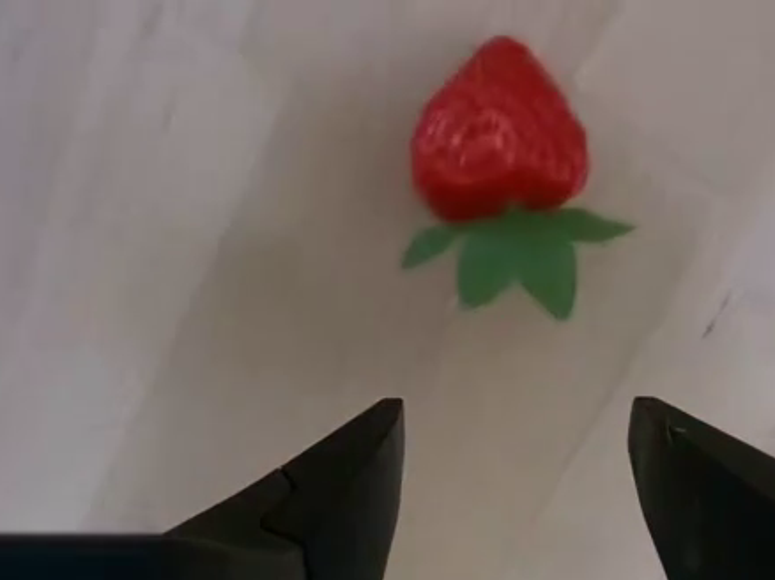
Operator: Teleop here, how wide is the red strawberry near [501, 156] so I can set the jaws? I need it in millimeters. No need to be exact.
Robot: ~28 mm
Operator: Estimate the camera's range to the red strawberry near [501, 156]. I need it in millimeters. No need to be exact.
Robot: ~92 mm
